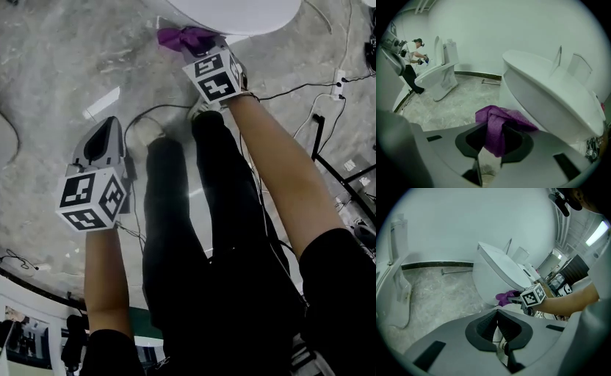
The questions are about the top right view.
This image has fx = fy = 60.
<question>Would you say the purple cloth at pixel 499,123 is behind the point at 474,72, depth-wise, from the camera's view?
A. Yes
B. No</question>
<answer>B</answer>
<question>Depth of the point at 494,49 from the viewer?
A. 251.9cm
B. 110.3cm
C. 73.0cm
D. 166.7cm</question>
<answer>C</answer>
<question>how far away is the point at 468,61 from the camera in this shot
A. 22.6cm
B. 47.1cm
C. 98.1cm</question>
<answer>C</answer>
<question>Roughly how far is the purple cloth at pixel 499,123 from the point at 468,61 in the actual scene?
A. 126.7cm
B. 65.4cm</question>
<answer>A</answer>
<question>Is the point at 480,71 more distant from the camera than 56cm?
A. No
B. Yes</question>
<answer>B</answer>
